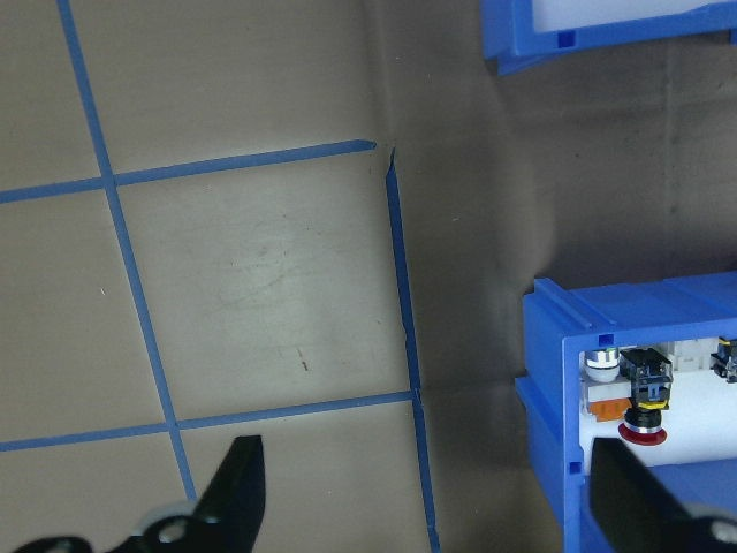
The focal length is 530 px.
[request] What's the z-distance of pixel (124, 372) from the camera? I need it in m.
[reply] Roughly 0.508 m.
[request] From the camera, how far is pixel (241, 28)? I need it in m.
[reply] Roughly 0.428 m.
[request] Find the distance between pixel (412, 485) and the camera. I need it in m.
[reply] Roughly 0.543 m.
[request] How far does pixel (652, 333) lie from the point of view of this shot? I need it in m.
[reply] Roughly 0.353 m.
[request] Need depth of pixel (656, 186) from the camera. I need it in m.
[reply] Roughly 0.461 m.
[request] Estimate the distance that separates pixel (402, 197) and pixel (570, 135). I need it in m.
[reply] Roughly 0.151 m.
[request] How far from the camera would you say pixel (570, 135) is? I need it in m.
[reply] Roughly 0.450 m.
